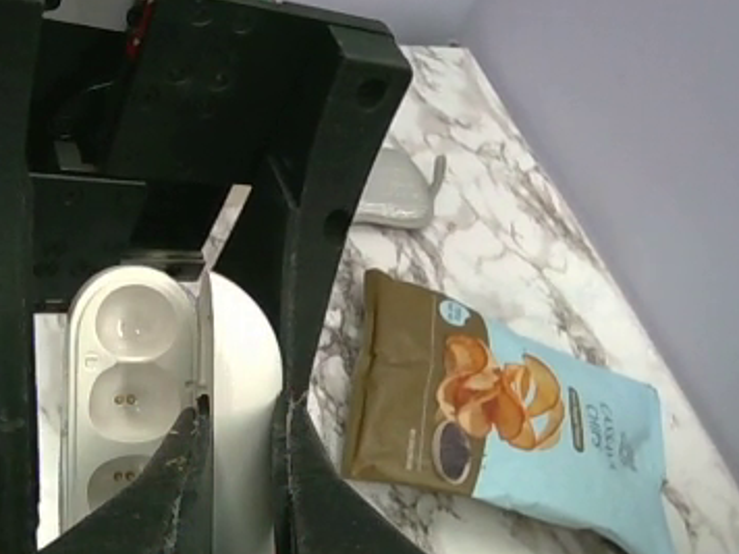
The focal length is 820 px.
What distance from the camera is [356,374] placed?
2.016ft

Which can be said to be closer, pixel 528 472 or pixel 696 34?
pixel 528 472

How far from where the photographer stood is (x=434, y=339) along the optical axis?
2.108 feet

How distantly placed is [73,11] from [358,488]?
474 mm

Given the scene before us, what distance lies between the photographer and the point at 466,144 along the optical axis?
87.4cm

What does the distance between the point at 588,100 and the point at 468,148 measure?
126 mm

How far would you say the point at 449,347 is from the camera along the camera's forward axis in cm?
64.3

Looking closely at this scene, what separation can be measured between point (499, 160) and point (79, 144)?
0.722 metres

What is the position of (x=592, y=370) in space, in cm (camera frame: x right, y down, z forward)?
(18.7, 8.0, 71.0)

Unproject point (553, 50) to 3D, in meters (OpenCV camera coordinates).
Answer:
(0.190, -0.235, 0.889)

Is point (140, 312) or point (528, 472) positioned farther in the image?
point (528, 472)

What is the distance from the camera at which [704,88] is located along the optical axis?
751mm

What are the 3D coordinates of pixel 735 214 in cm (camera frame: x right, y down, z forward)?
(31.2, -5.2, 73.6)

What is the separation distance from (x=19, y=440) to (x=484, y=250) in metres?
0.659

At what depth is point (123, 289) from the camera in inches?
5.84

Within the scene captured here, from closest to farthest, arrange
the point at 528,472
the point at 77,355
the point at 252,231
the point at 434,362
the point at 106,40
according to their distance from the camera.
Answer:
the point at 77,355 < the point at 106,40 < the point at 252,231 < the point at 528,472 < the point at 434,362

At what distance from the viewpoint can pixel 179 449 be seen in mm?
117

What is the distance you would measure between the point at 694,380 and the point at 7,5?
0.753 metres

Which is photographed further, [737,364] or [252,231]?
[737,364]

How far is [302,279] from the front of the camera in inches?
7.66

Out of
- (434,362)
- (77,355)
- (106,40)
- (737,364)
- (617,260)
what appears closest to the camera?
(77,355)

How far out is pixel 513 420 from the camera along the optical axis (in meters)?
0.618

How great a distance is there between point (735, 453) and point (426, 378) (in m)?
0.324
